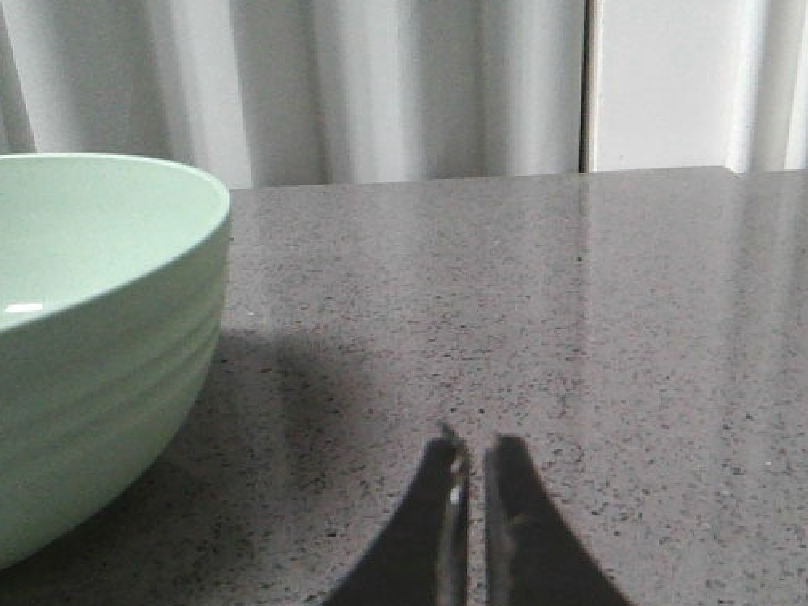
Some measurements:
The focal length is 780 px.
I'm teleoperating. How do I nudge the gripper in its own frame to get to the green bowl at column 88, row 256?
left 15.3 centimeters, down 3.3 centimeters and forward 20.8 centimeters
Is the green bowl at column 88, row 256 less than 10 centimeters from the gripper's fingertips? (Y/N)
N
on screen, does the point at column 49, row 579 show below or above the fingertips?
below
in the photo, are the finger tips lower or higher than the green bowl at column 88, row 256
lower
